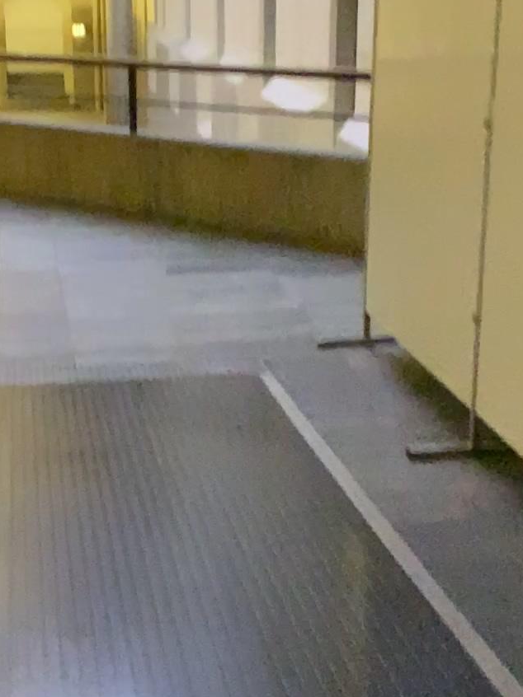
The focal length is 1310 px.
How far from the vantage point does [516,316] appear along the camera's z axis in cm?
379

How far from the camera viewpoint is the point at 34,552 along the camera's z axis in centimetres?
320

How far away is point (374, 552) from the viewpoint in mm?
3231

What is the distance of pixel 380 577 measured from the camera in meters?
3.10

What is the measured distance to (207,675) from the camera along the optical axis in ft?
8.58

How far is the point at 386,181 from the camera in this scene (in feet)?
15.8

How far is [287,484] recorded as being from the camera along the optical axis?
3.73 metres

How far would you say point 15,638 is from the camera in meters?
2.75

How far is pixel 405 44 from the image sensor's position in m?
4.58
